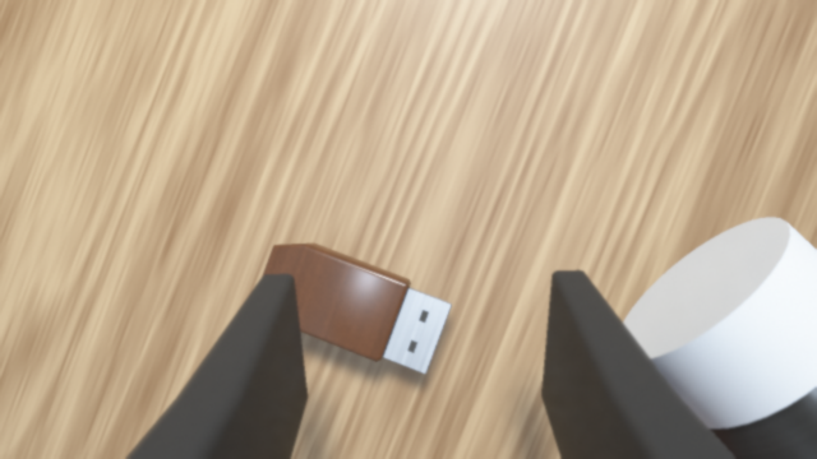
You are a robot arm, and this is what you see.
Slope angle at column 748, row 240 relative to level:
90 deg
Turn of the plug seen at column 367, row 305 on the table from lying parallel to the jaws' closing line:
21 deg
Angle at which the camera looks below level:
85 deg
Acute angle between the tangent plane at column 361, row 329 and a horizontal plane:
0 deg
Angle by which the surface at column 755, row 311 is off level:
1 deg
